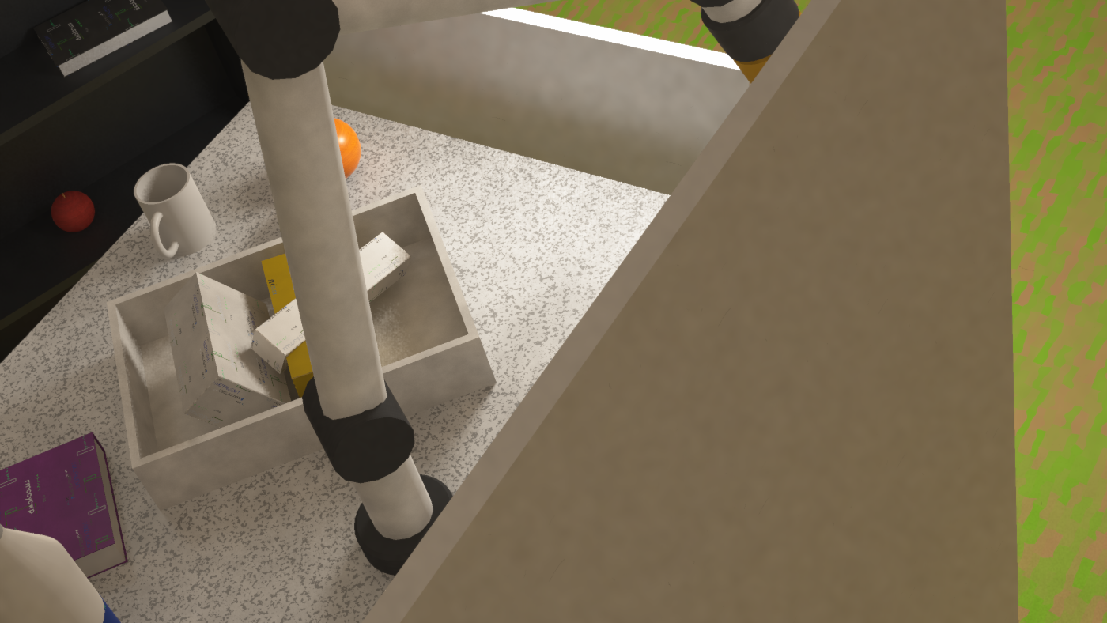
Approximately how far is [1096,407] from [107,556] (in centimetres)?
148.4

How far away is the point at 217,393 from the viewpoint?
1.72 m

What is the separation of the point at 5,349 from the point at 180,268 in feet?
3.44

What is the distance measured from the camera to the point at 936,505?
1712 mm

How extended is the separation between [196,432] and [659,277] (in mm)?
916

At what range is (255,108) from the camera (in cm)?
126.4

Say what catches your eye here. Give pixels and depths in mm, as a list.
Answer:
- mug (175,211): 1971 mm

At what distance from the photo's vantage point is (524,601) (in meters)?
1.00

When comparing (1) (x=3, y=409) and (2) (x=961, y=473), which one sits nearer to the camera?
(2) (x=961, y=473)

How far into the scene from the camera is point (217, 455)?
1.72m

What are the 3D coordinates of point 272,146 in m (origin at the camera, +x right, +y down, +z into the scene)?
(-0.217, -0.127, 1.280)

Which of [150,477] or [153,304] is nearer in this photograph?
[150,477]

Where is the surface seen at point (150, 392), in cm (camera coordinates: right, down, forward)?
(-45.4, 9.1, 187.2)

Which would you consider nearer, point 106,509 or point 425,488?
point 425,488

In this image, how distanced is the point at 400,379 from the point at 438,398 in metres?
0.06

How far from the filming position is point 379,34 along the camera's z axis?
6.950ft

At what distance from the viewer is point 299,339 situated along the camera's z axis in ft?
5.80

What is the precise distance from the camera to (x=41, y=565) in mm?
1402
